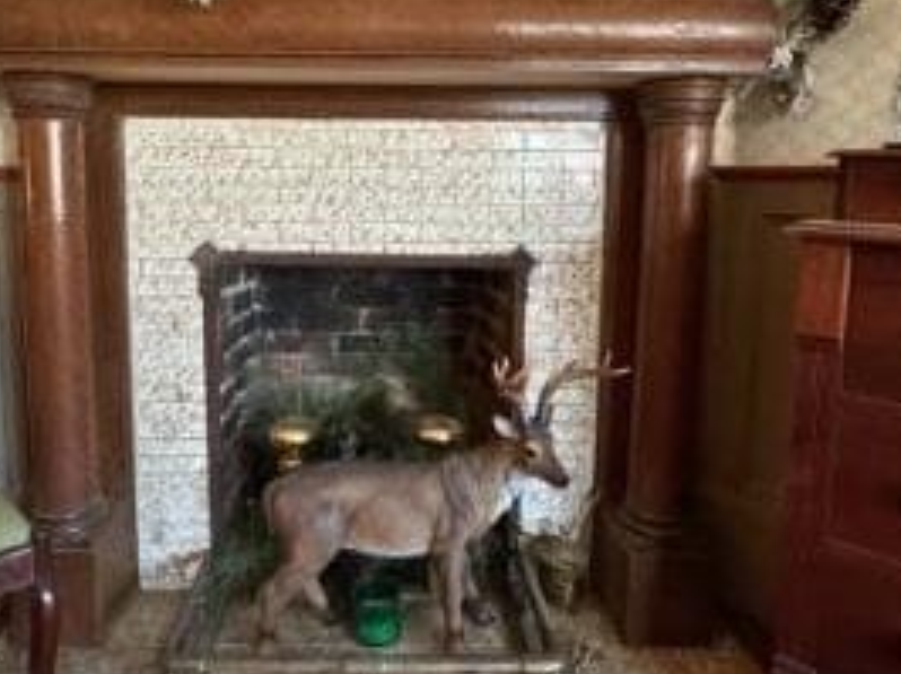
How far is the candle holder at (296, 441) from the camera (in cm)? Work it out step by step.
Edges: (291, 416), (291, 470)
Real size ≈ 14.8 cm
Size in the image = 470 - 416 = 54 px
Focal length ≈ 800 px
Depth = focal length · real size / size in the image = 800 · 14.8 / 54 = 219.3 cm
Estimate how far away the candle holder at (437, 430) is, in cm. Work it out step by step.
Edges: (414, 430), (466, 430)
Real size ≈ 14.0 cm
Size in the image = 466 - 414 = 52 px
Depth = focal length · real size / size in the image = 800 · 14.0 / 52 = 215.4 cm
